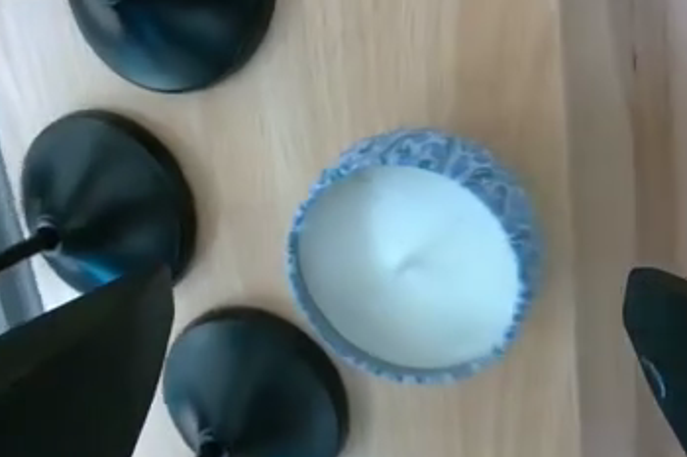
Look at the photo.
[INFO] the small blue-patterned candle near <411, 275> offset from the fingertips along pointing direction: 3.9 cm
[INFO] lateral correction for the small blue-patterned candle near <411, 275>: 0.5 cm right
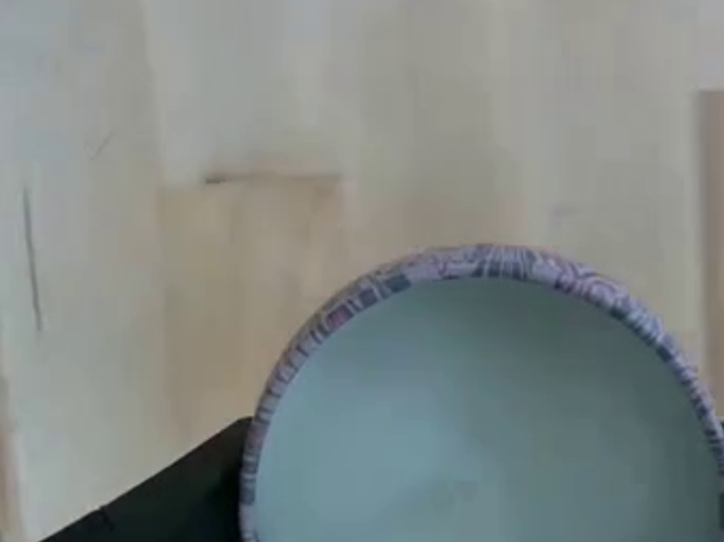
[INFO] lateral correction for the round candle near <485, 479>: 0.3 cm left
